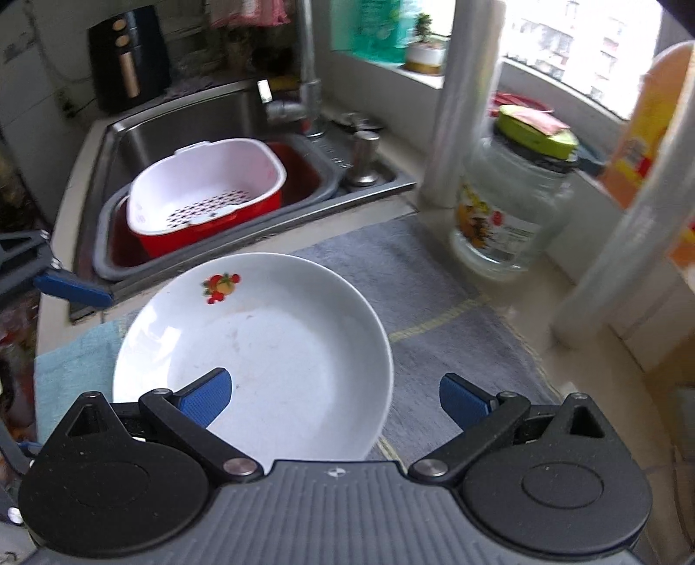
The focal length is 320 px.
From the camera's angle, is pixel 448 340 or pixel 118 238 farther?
pixel 118 238

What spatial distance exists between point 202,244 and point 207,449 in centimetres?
29.6

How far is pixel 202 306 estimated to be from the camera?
23.5cm

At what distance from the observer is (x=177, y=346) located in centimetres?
22.0

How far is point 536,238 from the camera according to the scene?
243mm

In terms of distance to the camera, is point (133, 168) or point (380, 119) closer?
point (380, 119)

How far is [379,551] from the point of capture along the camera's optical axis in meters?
0.03

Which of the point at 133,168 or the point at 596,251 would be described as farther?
the point at 133,168

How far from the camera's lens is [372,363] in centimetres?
20.1

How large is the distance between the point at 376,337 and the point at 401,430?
2.64 inches

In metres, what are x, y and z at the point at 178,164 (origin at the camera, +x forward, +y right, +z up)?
(0.426, -0.243, 0.205)

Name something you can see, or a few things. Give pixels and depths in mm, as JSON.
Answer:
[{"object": "sink", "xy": [183, 125], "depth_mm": 674}]

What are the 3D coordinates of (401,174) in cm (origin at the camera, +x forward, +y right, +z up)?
(38.7, 8.2, 15.6)

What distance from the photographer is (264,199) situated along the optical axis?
341 mm

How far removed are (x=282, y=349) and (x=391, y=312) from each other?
9.4 cm

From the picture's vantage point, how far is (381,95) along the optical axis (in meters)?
0.47

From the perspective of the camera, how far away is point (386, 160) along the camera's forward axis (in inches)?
16.18

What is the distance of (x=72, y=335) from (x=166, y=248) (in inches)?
5.57
